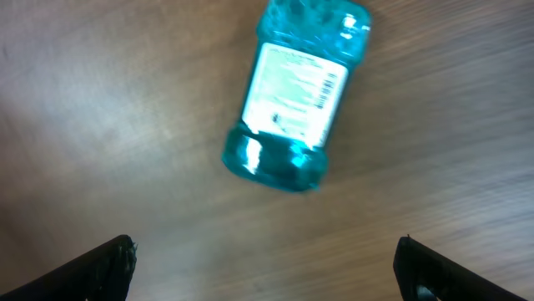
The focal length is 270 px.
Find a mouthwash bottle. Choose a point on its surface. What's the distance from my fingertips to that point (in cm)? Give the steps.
Where the fingertips would meet: pixel (263, 249), depth: about 9.5 cm
Mouthwash bottle: pixel (312, 30), depth: about 16.8 cm
Forward = object depth - fingertip depth = 16.8 - 9.5 = 7.3 cm
Right of the fingertips: about 3.0 cm
Down from the fingertips: about -10.9 cm
Distance = sqrt(forward^2 + right^2 + down^2) = sqrt(7.3^2 + 3.0^2 + (-10.9)^2) = 13.5 cm
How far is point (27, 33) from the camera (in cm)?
22.7
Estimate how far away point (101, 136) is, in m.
0.24
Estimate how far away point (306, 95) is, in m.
0.18
